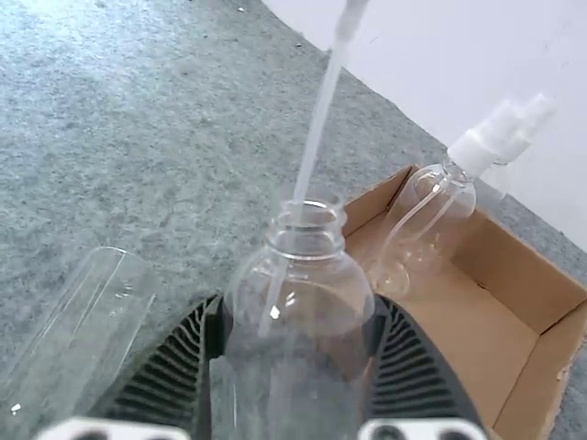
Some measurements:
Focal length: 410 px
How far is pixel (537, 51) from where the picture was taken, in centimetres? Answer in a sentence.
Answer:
Pixel (537, 51) has a depth from the camera of 37.7 centimetres.
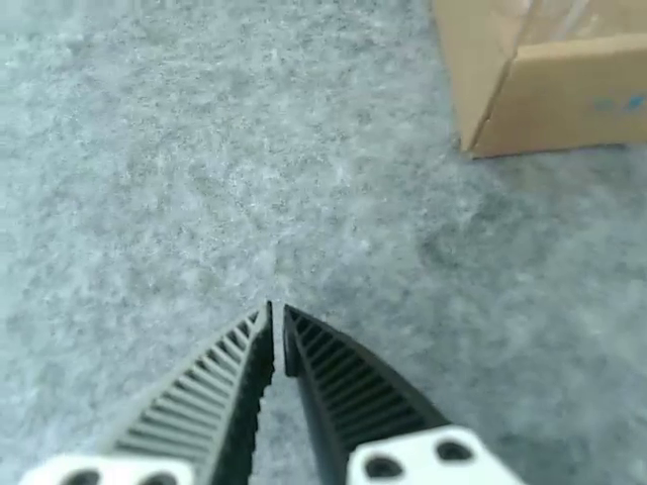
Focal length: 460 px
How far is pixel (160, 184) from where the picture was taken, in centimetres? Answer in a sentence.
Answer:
Pixel (160, 184) has a depth from the camera of 17.0 centimetres.
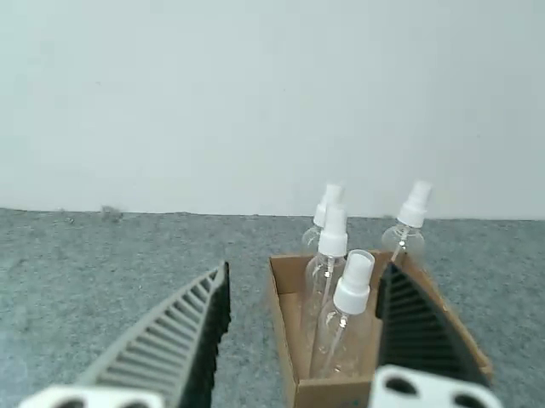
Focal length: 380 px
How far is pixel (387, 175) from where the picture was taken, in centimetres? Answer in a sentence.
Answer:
Pixel (387, 175) has a depth from the camera of 54.4 centimetres.
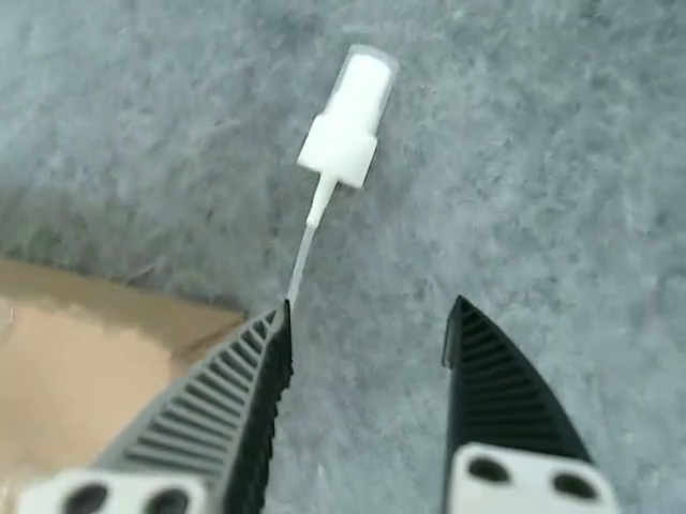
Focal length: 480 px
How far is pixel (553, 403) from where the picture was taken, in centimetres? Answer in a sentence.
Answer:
Pixel (553, 403) has a depth from the camera of 8.8 centimetres.
